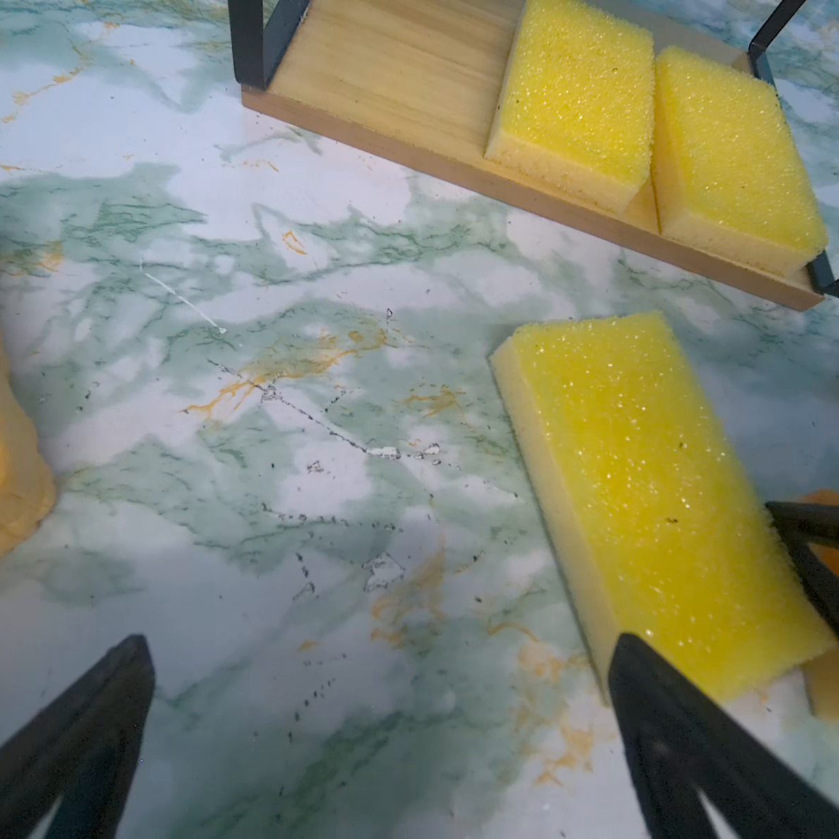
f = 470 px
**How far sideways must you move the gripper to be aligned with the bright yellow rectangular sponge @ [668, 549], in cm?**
8.9 centimeters to the right

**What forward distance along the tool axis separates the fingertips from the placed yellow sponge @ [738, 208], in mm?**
approx. 156 millimeters

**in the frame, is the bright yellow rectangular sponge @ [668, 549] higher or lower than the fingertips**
higher

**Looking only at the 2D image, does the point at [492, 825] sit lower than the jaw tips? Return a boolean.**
true

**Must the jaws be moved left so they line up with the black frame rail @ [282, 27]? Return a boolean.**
true

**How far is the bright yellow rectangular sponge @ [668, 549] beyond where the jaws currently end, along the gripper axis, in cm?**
approx. 4.6 centimeters

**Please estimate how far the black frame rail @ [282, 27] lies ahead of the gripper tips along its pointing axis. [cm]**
approx. 20.4 centimeters

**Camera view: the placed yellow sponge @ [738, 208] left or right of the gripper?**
right

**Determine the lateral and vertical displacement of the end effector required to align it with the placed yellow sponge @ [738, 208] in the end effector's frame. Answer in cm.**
16.0 centimeters to the right and 6.1 centimeters up

